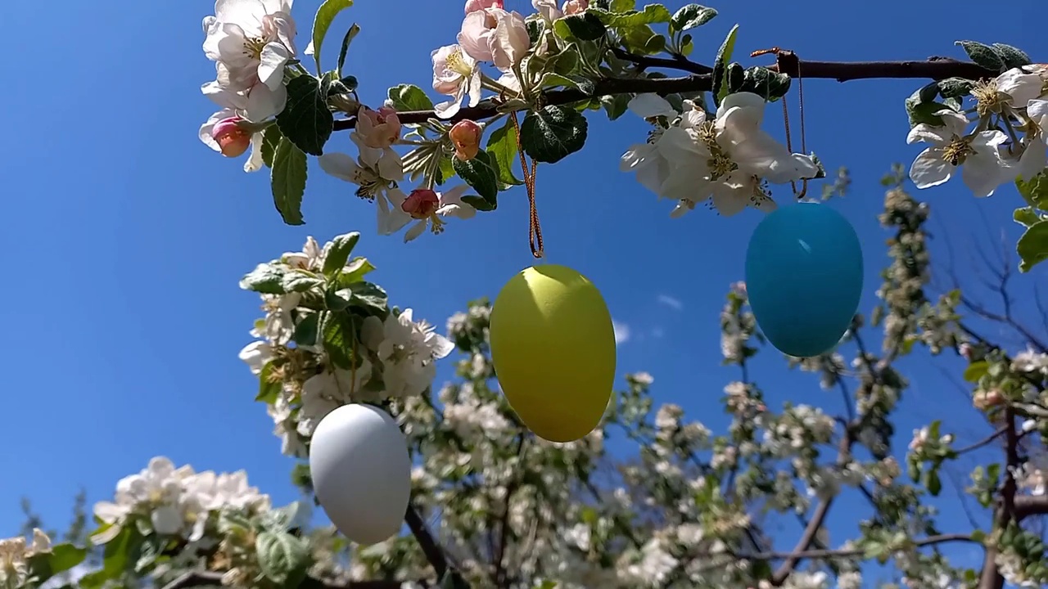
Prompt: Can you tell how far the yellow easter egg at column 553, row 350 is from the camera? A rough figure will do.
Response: around 0.25 meters

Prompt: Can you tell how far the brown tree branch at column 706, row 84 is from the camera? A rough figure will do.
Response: around 0.29 meters

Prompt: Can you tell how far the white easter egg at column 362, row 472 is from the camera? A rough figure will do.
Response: around 0.29 meters

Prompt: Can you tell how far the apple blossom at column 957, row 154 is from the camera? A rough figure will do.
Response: around 0.30 meters

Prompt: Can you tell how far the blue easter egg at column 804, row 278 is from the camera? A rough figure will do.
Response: around 0.26 meters

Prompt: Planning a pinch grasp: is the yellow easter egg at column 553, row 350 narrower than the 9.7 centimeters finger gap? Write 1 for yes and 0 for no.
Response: 1

